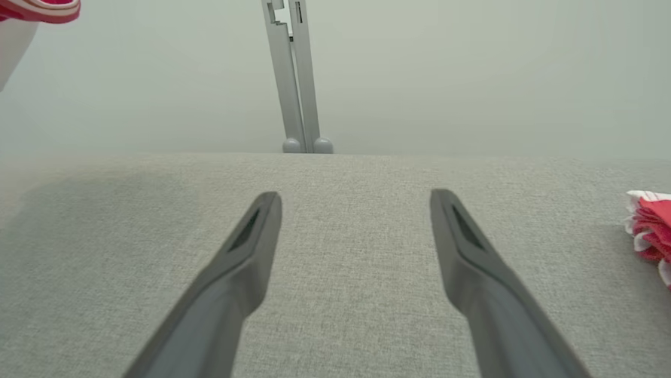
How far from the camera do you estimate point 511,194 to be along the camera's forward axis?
0.335m

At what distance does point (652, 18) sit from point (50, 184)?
2.901ft

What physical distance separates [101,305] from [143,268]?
0.037 m

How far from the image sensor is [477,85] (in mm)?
658

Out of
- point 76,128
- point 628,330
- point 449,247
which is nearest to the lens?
point 449,247

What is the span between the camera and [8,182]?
436 millimetres

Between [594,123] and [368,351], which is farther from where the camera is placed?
[594,123]

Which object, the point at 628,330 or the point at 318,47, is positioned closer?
the point at 628,330

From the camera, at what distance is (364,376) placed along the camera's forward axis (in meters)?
0.201

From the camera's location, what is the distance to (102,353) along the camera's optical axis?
22.6 cm

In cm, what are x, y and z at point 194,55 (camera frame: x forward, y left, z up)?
(71.2, 27.5, 25.9)

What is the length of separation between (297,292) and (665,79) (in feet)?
2.399

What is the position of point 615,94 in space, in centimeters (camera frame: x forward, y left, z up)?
(62.8, -49.3, 16.5)

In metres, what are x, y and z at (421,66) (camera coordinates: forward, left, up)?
(0.655, -0.154, 0.220)

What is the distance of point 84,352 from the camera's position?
0.745 feet

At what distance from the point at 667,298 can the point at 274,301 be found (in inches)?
9.87

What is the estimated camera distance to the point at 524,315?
6.8 cm

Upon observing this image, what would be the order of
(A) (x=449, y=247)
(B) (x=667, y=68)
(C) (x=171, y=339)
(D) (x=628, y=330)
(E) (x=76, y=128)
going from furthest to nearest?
(E) (x=76, y=128)
(B) (x=667, y=68)
(D) (x=628, y=330)
(A) (x=449, y=247)
(C) (x=171, y=339)

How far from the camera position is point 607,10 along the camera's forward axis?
0.561 m

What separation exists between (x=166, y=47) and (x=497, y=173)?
0.655 metres

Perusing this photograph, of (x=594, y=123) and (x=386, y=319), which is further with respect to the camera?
(x=594, y=123)

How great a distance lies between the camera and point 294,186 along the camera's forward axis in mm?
371

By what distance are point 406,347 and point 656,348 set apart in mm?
139
